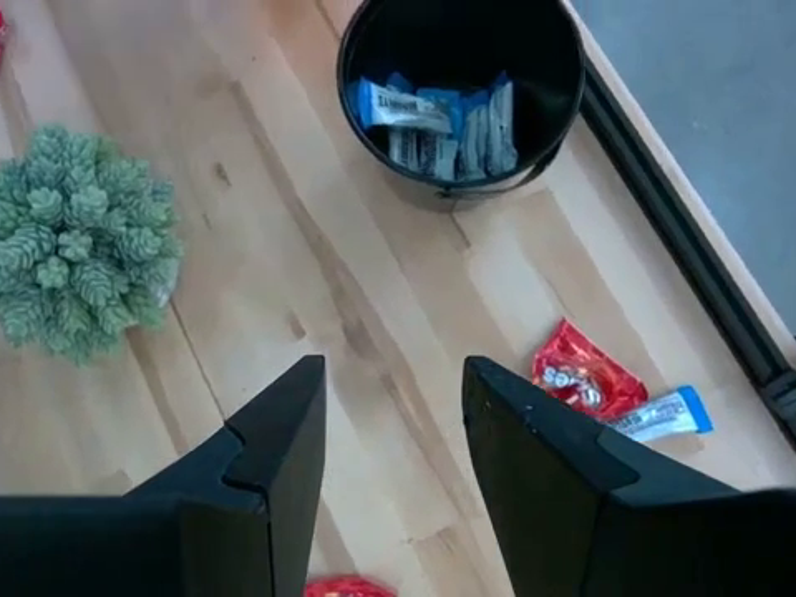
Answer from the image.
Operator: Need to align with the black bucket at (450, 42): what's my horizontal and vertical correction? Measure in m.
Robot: right 0.057 m, up 0.090 m
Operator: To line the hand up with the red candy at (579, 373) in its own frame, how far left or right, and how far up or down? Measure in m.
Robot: right 0.146 m, down 0.131 m
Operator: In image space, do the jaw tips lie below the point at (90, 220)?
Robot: yes
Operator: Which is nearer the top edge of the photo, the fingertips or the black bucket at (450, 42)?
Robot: the black bucket at (450, 42)
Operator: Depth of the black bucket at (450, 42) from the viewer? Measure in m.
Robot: about 0.392 m
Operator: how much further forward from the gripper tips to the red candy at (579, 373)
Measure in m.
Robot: about 0.242 m
